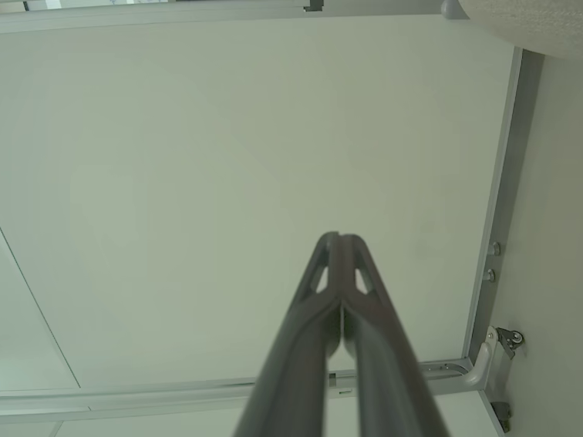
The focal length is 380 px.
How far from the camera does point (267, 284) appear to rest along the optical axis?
39.44 inches

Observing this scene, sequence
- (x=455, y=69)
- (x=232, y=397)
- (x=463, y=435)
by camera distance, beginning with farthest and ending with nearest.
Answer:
(x=232, y=397), (x=463, y=435), (x=455, y=69)

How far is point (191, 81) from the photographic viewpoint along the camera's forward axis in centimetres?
77.7

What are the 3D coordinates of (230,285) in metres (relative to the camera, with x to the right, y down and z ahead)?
(-0.158, 0.176, 1.004)

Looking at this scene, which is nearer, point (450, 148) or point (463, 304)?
point (450, 148)

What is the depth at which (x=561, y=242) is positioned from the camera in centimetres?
71.7

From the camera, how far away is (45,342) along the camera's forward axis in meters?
1.110

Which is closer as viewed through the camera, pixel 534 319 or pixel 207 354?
pixel 534 319

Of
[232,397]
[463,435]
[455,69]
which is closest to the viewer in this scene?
[455,69]

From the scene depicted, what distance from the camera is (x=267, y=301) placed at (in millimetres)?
1025

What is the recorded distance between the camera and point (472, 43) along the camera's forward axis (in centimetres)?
71.6

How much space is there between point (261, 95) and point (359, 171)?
0.891ft

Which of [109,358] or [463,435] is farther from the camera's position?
[109,358]

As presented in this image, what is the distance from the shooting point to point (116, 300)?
40.80 inches

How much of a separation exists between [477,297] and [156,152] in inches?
35.37

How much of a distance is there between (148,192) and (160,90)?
234 mm

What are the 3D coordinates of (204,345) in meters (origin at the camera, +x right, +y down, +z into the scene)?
(-0.245, 0.364, 1.102)

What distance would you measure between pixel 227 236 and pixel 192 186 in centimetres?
14.9

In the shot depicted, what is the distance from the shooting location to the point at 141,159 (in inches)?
33.70

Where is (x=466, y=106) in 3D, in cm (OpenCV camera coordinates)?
(37.8, -24.1, 77.3)

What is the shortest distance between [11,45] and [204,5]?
1.283 ft

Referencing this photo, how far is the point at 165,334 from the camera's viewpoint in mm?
1086

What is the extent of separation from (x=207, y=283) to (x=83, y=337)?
408mm
